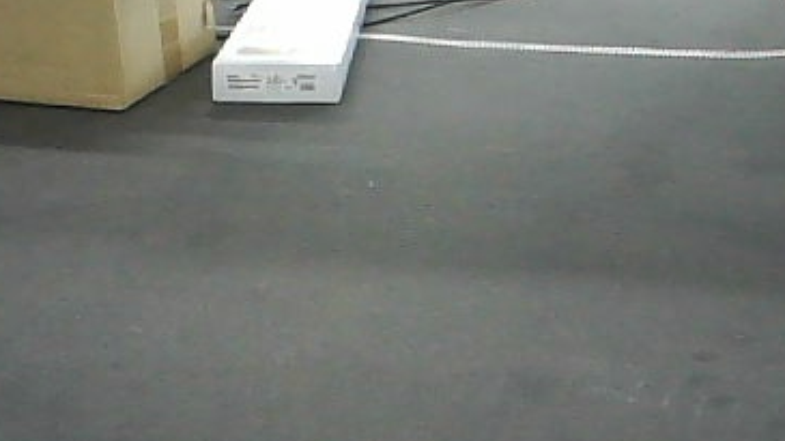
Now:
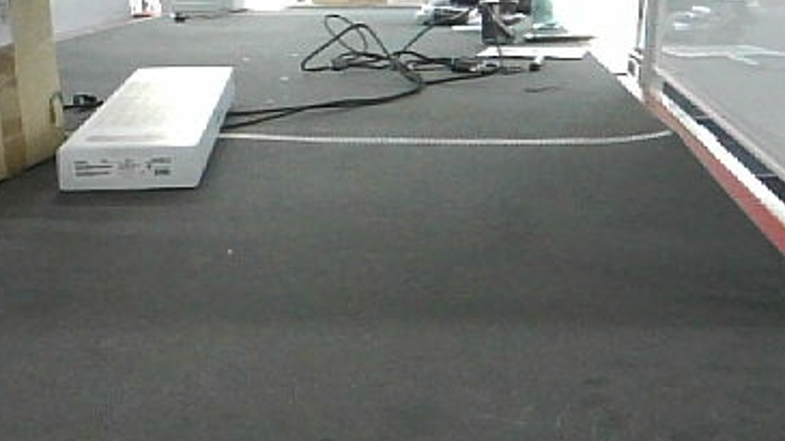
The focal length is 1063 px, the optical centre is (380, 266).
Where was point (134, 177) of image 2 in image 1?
[281, 91]
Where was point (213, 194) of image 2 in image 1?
[354, 111]
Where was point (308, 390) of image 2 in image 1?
[441, 349]
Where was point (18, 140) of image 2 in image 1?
[175, 47]
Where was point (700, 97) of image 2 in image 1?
out of view
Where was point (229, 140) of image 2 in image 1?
[368, 42]
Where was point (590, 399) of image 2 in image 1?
[698, 376]
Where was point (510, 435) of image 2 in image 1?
[621, 412]
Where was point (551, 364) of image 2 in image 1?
[665, 334]
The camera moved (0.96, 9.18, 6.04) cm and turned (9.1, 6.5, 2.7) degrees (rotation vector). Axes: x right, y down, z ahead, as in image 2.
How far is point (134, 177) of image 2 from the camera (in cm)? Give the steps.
Same point in image 1: (281, 91)
Lens distortion: small
Corrected for the turn = (281, 91) rotated by (-9.1, -6.5, -2.7) degrees = (155, 268)
Disparity in y = 268 - 177 = 91 px
Pixels from centre = 268 - 266 = 2 px
Depth = (focal length * move down - pixels from centre * move ahead) / disparity = (1063 * 9.18 - 2 * 6.04) / 91 = (9758.34 - 12.08) / 91 = 9746.26 / 91 = 107.1 cm
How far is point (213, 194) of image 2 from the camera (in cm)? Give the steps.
Same point in image 1: (354, 111)
Lens distortion: small
Corrected for the turn = (354, 111) rotated by (-9.1, -6.5, -2.7) degrees = (230, 285)
Disparity in y = 285 - 194 = 91 px
Pixels from centre = 285 - 266 = 19 px
Depth = (focal length * move down - pixels from centre * move ahead) / disparity = (1063 * 9.18 - 19 * 6.04) / 91 = (9758.34 - 114.76) / 91 = 9643.58 / 91 = 106.0 cm
